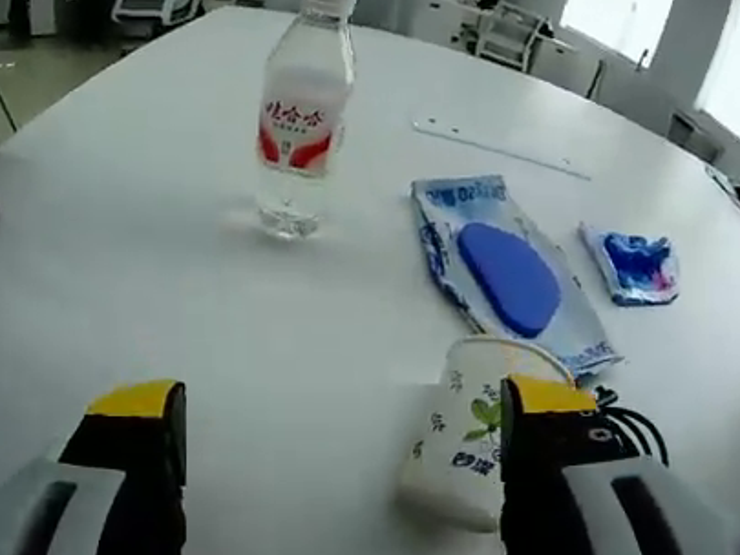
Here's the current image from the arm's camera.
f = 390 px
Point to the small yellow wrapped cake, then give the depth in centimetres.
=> The camera can't see the small yellow wrapped cake from here.
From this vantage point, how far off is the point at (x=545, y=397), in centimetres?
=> 10.1 centimeters
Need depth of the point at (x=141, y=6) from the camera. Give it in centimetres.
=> 172.9 centimeters
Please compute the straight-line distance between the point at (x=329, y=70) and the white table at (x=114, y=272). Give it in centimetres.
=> 18.4 centimeters
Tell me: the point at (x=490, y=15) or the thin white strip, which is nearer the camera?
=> the thin white strip
